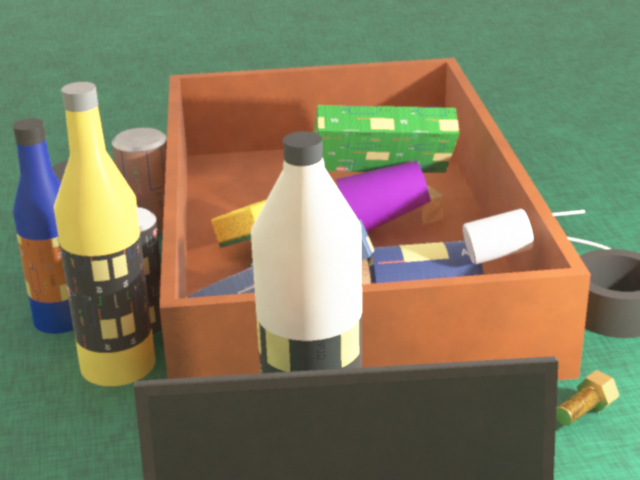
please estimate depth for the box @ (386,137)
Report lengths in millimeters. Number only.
1279
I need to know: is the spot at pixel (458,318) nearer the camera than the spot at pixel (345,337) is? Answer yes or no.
no
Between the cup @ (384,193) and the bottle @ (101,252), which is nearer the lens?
bottle
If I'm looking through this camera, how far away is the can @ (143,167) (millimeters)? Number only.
1301
